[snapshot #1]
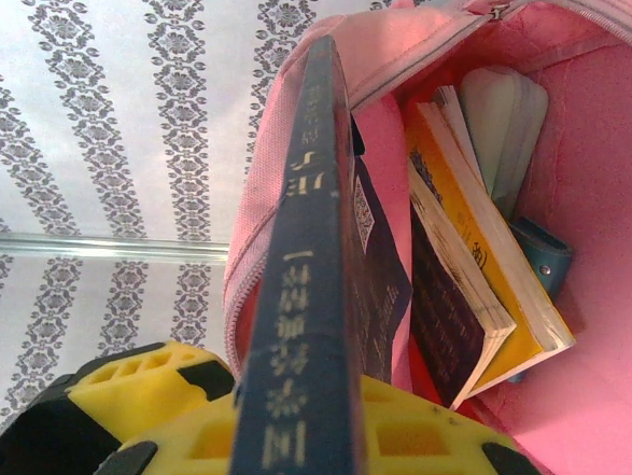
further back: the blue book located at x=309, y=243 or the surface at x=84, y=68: The surface at x=84, y=68
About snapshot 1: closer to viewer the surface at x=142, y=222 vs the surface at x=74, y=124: The surface at x=74, y=124
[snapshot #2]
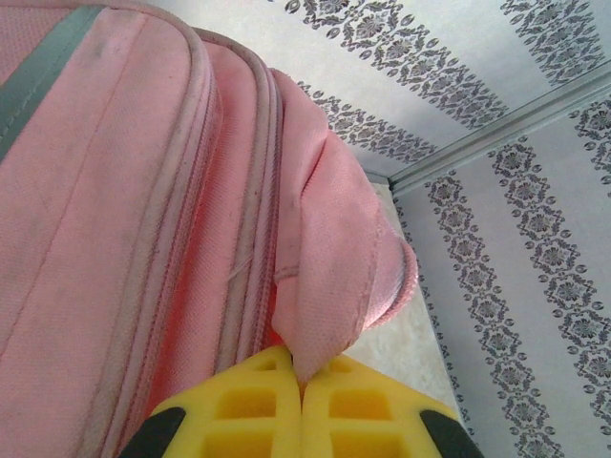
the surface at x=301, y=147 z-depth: 4 in
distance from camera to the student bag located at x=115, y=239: 4 in
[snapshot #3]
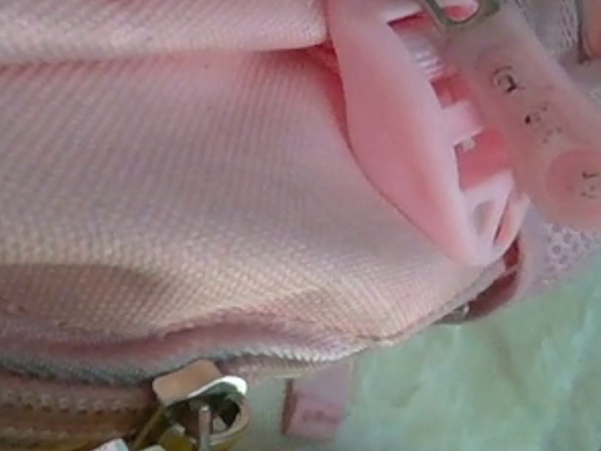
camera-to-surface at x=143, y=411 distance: 3 in
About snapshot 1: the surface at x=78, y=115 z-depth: 25 in
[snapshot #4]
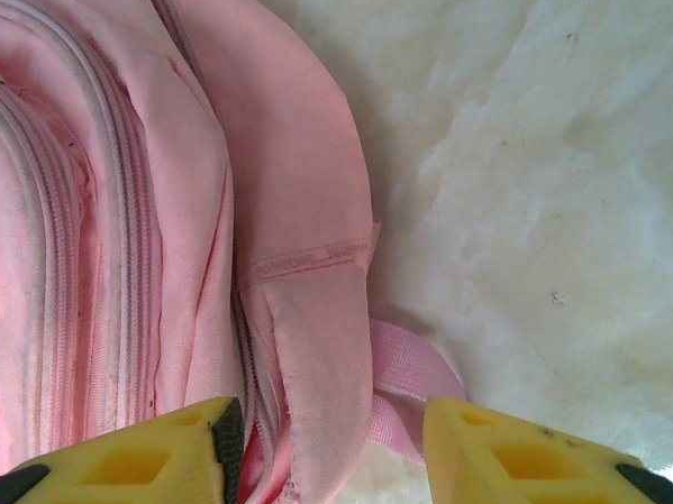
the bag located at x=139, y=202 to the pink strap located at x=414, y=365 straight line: 5 in
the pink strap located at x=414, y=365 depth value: 7 in
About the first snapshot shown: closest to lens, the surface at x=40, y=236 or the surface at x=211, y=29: The surface at x=211, y=29
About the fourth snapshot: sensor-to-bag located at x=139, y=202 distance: 6 in
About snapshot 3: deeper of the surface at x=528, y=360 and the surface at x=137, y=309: The surface at x=528, y=360
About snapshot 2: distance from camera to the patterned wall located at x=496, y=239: 27 in
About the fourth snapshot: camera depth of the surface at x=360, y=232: 7 in
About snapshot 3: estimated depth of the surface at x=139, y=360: 3 in
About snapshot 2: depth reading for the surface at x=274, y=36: 15 in
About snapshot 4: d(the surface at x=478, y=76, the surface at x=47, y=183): 6 in
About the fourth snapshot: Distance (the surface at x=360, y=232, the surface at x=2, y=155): 5 in
